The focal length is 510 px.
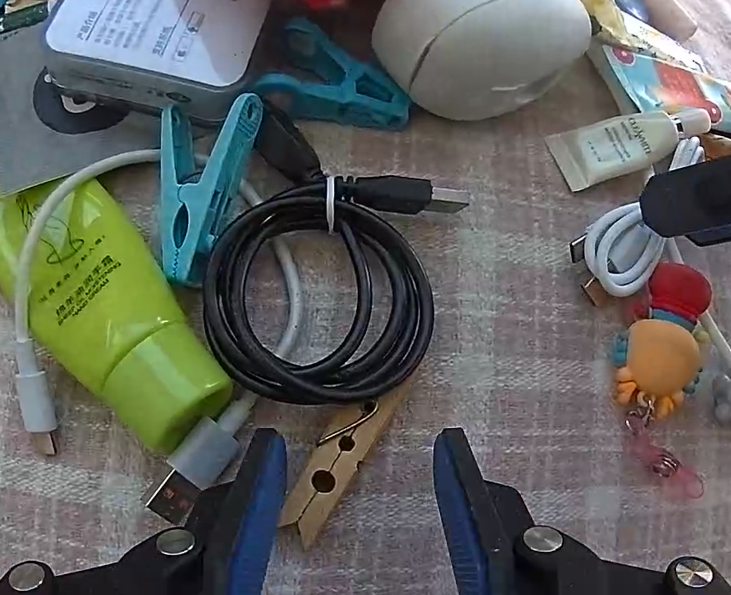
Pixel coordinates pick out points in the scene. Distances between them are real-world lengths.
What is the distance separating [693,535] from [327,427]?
135mm

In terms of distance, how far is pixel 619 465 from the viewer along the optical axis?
0.142m

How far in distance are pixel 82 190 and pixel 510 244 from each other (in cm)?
13.1

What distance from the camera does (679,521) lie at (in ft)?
0.457

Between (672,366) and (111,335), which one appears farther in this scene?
(672,366)

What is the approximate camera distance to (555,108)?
177 millimetres

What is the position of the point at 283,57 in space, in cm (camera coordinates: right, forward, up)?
(-2.7, 15.8, 8.0)

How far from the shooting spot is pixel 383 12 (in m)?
0.136

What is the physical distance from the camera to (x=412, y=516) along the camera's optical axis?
0.130m

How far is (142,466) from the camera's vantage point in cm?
12.3

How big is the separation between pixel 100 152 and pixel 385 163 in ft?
0.296

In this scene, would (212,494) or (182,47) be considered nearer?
(212,494)

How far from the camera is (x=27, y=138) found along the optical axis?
0.129 m

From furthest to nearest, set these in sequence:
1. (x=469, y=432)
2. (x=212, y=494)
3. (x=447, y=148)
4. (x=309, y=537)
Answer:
(x=447, y=148), (x=469, y=432), (x=309, y=537), (x=212, y=494)

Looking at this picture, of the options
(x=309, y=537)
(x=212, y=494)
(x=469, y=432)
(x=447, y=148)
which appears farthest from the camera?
(x=447, y=148)

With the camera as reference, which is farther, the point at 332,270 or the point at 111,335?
the point at 332,270

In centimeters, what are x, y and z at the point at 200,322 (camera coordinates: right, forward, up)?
(-4.5, 13.6, -0.7)

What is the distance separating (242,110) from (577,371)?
0.408 feet

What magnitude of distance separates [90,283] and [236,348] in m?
0.042

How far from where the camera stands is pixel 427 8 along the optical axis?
126 mm

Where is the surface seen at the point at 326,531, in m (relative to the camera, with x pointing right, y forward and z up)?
(-0.010, 0.125, -0.062)

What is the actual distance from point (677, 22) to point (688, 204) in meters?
0.152

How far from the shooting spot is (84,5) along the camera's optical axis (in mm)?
121
